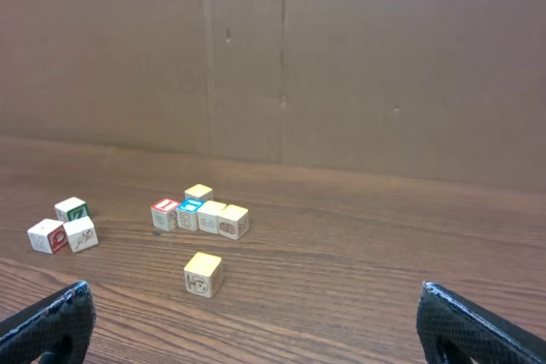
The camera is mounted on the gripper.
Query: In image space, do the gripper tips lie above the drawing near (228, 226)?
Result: No.
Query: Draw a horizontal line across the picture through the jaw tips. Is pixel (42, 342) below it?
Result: Yes.
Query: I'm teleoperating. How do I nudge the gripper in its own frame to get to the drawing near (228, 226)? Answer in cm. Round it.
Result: Shift 3 cm left, 16 cm down and 29 cm forward.
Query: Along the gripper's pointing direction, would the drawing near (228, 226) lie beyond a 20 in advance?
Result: no
